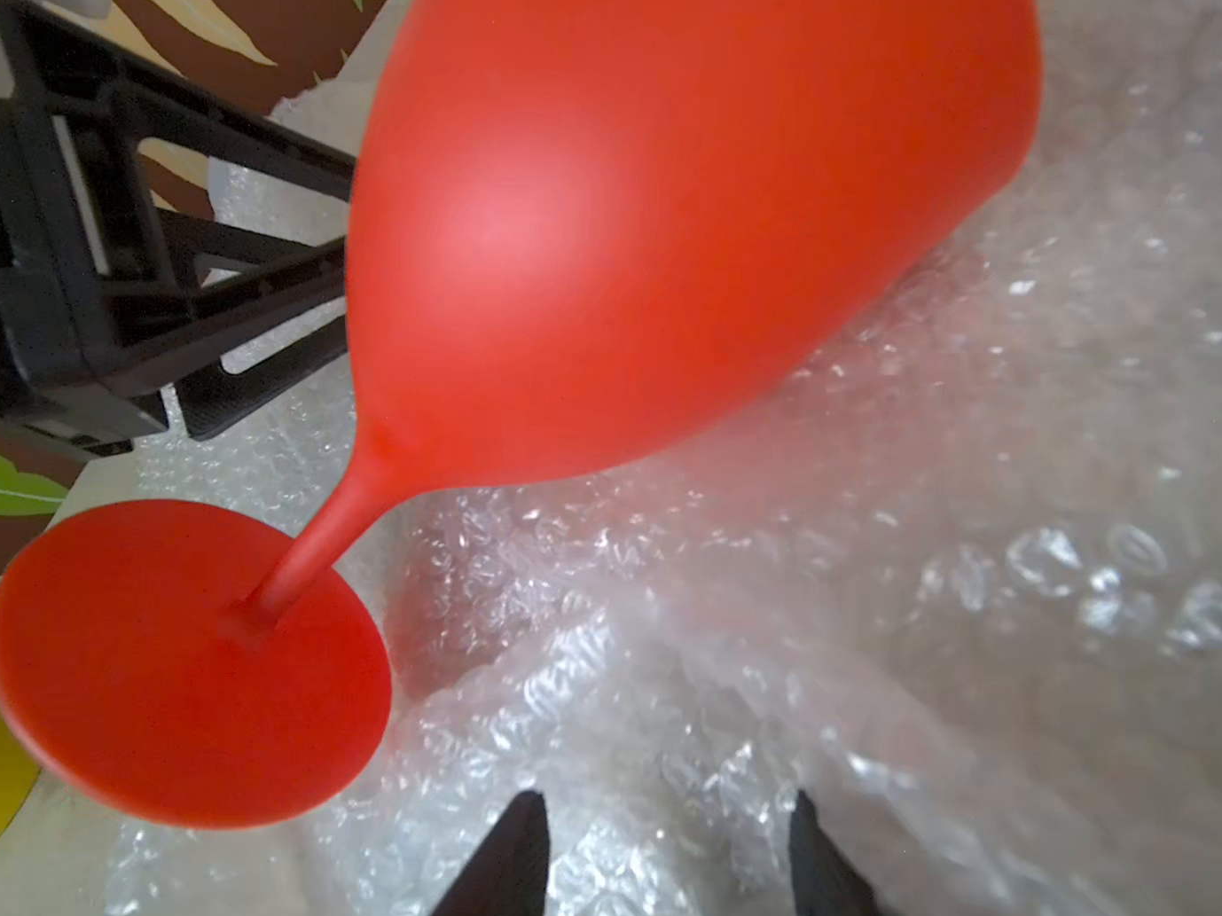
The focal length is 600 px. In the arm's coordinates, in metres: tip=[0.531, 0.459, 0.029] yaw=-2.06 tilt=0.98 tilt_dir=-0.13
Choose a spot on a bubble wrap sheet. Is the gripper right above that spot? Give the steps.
Bubble wrap sheet: at (1218, 345)
Where the gripper would land: (697, 823)
Gap right in the image ≈ 0.088 m
Gap up in the image ≈ 0.063 m
Image right, in the arm's axes = (cos(yaw), sin(yaw)) = (cos(-2.06), sin(-2.06)) = (-0.470, -0.883)
Image up, in the arm's axes = (-sin(yaw), cos(yaw)) = (0.883, -0.470)
Move = gap right × image right + gap up × image up = 0.088 × (-0.470, -0.883) + 0.063 × (0.883, -0.470) = (0.014, -0.107) m
New position = tip + move = (0.531, 0.459) + (0.014, -0.107) = (0.545, 0.352) m
Distance to move = √(0.014² + (-0.107)²) = 0.108 m
Lined up (within 0.02 m)? 0.108 ≥ 0.02, so no
